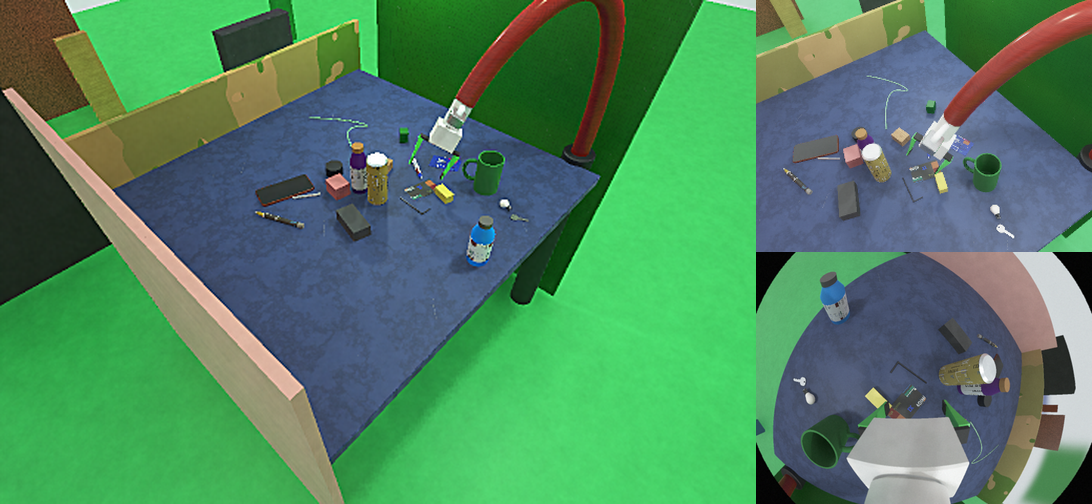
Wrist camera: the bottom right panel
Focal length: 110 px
In the real scene, the hex key near 908,369 and pixel 965,489 are separated by 57.6 cm, point to point.
Checking the bottle near 985,388 against the can near 969,371, the one with less depth is the can.
As for the hex key near 908,369 and the mug near 833,435, the farther away is the hex key.
Seen from the camera, of the card near 906,404 and pixel 1031,336 the further one is pixel 1031,336.
Going straight from the bulb near 809,397 to the block near 875,398 covers 15.1 cm.
The z-distance from the camera to the bulb near 809,397 is 13.6 cm.
The estimated distance from the can near 969,371 to the mug near 833,435 is 24.3 cm.
